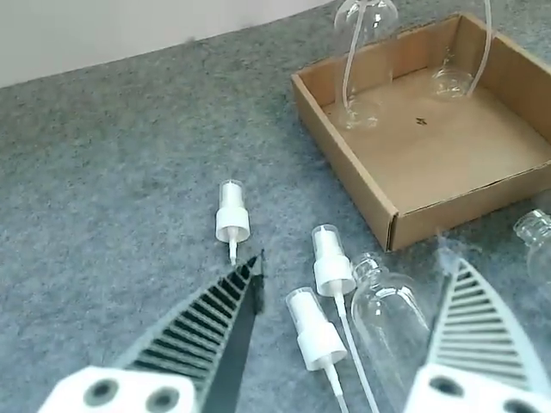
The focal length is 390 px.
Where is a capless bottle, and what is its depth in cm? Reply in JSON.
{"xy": [387, 310], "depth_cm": 22.6}
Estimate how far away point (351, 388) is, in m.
0.207
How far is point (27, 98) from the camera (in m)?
0.416
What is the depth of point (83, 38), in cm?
41.4
